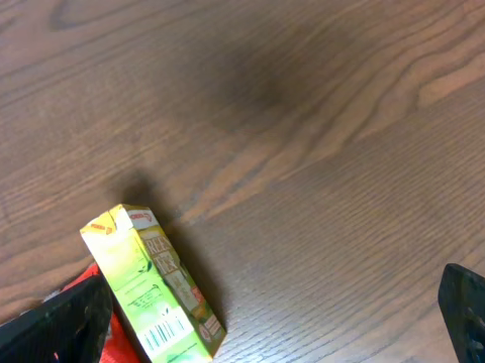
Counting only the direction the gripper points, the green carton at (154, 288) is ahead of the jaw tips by 10.8cm.
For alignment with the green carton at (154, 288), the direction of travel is left.
